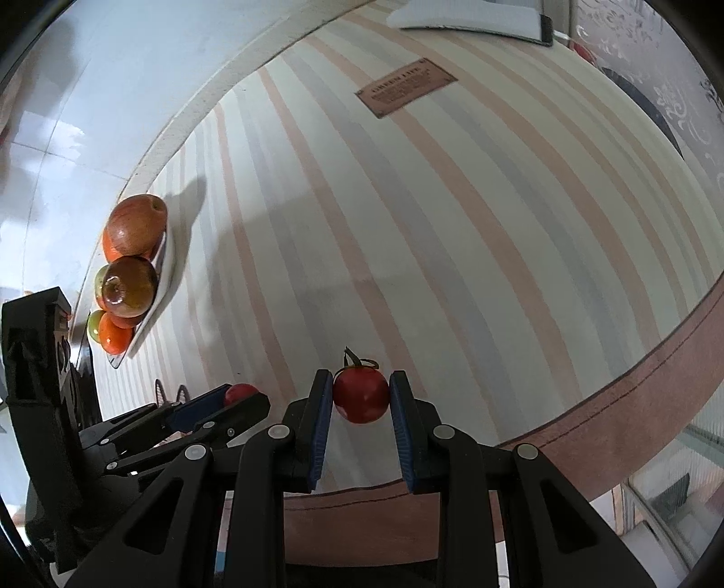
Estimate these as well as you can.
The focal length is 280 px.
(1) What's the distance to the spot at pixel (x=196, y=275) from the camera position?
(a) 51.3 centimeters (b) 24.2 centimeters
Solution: (b) 24.2 centimeters
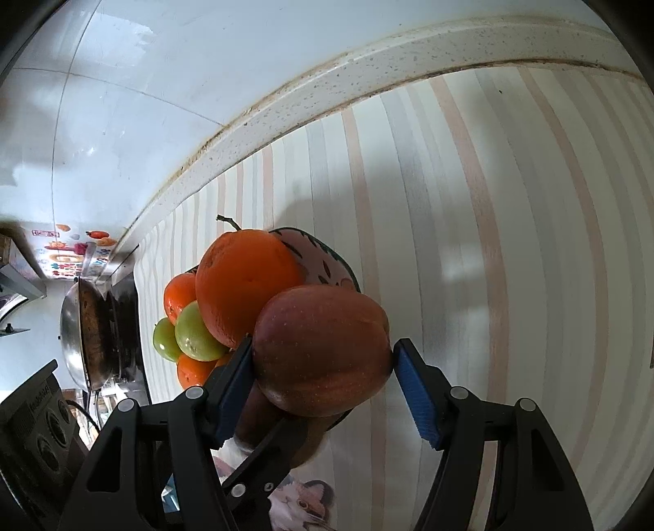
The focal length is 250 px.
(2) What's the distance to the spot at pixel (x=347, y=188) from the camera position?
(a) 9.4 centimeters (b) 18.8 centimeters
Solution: (b) 18.8 centimeters
